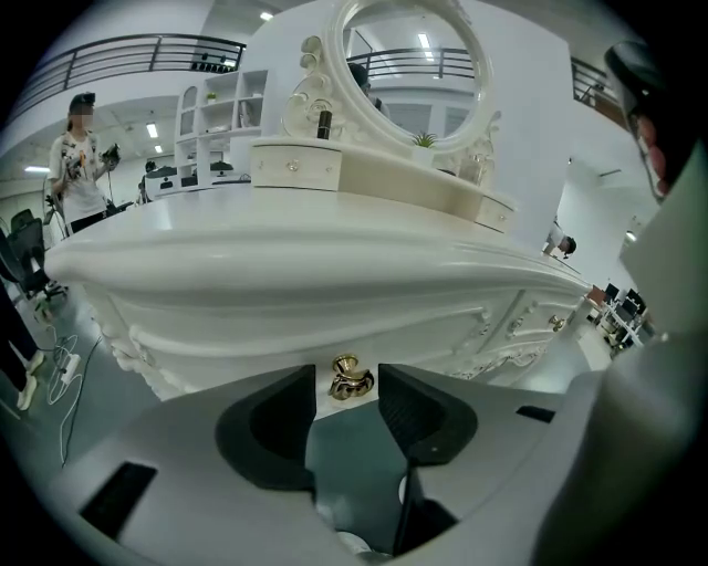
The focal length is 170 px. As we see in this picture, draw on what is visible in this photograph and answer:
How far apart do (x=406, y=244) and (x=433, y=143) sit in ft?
1.45

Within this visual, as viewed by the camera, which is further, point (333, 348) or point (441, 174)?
point (441, 174)

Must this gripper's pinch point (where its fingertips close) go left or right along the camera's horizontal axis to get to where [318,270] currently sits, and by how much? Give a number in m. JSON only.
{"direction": "left", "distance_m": 0.018}

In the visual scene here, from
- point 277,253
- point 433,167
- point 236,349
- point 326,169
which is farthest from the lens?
point 433,167

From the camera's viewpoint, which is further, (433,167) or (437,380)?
(433,167)

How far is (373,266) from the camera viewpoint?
5.5cm

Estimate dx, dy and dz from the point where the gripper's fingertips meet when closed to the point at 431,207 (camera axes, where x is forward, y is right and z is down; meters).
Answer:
(0.304, 0.214, -0.262)

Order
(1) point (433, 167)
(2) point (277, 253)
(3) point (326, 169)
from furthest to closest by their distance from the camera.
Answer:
(1) point (433, 167)
(3) point (326, 169)
(2) point (277, 253)

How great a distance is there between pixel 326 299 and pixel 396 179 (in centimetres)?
37.7

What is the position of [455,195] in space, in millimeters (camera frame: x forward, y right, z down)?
(374, 275, -233)

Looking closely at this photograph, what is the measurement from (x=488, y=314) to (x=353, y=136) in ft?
1.49

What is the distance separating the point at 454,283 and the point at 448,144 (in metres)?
0.53

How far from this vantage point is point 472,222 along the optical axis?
376 mm

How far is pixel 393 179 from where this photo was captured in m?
0.34

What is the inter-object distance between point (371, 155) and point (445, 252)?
308 mm

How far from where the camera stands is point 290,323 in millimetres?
74

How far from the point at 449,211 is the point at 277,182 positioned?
0.45 metres

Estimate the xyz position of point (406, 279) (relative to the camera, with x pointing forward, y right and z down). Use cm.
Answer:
(6.1, 2.1, -0.1)

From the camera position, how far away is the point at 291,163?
25.0 centimetres

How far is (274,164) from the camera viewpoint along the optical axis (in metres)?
0.25

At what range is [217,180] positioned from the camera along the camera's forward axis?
4.635ft

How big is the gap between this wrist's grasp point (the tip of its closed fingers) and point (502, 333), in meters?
0.21

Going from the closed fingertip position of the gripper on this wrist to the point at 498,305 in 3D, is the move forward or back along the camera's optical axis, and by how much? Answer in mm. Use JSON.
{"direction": "forward", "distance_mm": 26}

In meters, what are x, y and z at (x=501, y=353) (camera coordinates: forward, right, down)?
(0.214, 0.254, 0.120)

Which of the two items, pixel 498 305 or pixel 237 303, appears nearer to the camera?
pixel 237 303

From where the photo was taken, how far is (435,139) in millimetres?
349

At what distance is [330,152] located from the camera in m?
0.26
